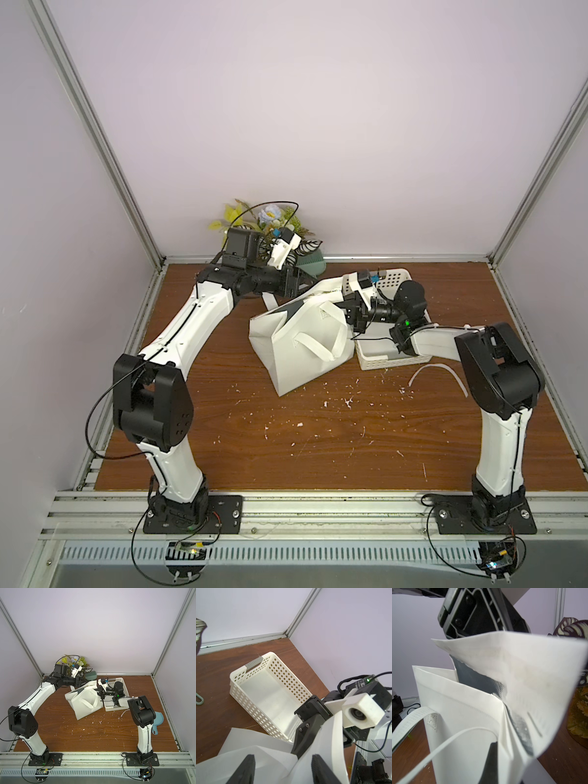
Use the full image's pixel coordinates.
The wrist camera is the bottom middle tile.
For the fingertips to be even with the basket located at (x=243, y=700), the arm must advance 0.215 m.
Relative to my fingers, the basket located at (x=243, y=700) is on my left.
